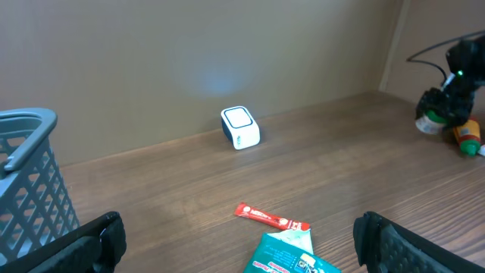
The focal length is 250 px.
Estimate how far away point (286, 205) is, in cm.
55.0
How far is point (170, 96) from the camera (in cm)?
73.1
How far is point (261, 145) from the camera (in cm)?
75.4
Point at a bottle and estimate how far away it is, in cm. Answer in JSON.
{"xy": [430, 123], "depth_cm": 67.2}
